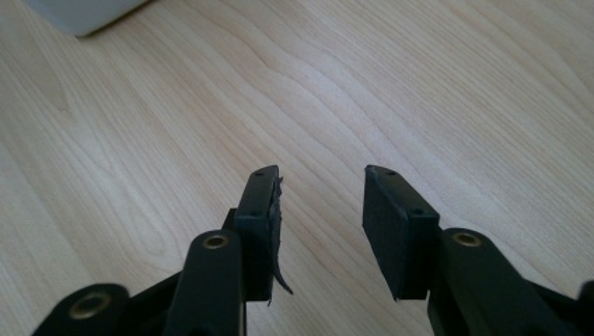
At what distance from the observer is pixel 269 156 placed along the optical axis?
164 millimetres

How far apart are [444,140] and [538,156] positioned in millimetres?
48

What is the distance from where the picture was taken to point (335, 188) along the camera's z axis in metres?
0.158

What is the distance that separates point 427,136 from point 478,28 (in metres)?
0.077

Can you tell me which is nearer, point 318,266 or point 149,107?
point 318,266

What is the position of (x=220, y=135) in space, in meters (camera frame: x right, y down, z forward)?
(-0.042, -0.018, 0.169)

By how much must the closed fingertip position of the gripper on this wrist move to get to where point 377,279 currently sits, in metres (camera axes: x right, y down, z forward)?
(0.030, 0.047, 0.033)

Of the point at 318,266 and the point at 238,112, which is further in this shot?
the point at 238,112

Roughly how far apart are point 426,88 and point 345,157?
0.202 feet

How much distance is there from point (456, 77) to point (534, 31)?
5.7cm

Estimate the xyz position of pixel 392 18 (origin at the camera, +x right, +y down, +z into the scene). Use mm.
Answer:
(59, -90, 184)

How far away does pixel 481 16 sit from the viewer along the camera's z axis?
181mm

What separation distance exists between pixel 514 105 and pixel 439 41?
0.055 meters

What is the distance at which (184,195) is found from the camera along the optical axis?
0.161m

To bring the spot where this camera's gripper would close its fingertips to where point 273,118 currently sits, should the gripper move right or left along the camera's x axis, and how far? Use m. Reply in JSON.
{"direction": "left", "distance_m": 0.021}

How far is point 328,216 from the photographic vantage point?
15.4 centimetres

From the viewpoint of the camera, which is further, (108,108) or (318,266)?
(108,108)

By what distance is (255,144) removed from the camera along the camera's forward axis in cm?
16.6

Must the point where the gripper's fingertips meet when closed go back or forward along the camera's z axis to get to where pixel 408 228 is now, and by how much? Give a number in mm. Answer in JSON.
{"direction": "back", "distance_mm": 42}

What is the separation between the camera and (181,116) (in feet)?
0.567

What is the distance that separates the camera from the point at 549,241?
0.146 meters

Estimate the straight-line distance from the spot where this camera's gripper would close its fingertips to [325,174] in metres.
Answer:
0.048

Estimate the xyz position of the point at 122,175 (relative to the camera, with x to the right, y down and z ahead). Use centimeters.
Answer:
(-9.5, 0.4, 16.5)

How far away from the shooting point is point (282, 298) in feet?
0.475

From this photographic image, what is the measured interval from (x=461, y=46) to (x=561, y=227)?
109 millimetres
